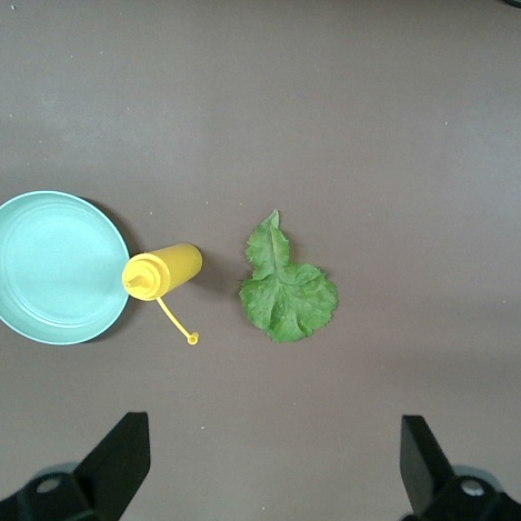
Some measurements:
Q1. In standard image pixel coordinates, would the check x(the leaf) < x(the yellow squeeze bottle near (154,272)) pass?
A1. no

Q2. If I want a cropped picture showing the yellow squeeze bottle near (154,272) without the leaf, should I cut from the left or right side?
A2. right

